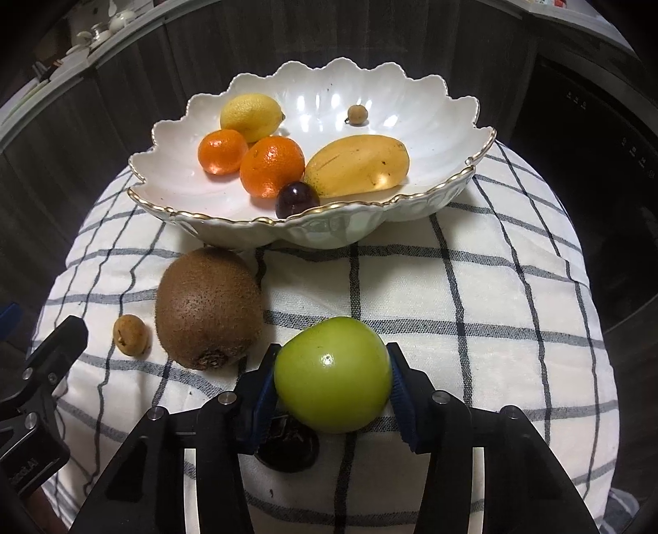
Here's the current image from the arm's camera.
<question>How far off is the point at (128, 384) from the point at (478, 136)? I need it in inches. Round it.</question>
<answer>11 in.</answer>
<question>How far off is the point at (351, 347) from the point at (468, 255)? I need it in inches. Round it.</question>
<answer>5 in.</answer>
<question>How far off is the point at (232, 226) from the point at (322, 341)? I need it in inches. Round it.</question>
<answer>2 in.</answer>
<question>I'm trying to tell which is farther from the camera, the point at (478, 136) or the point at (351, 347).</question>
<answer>The point at (478, 136).</answer>
